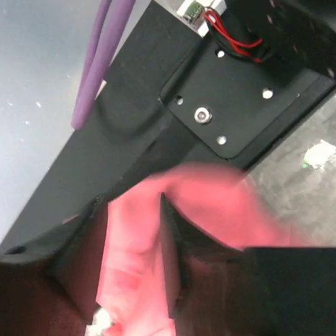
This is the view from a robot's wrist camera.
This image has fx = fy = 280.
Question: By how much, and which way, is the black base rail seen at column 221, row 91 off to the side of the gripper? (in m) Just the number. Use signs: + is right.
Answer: 0.058

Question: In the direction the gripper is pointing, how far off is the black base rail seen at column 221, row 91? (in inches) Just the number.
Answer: 3.0

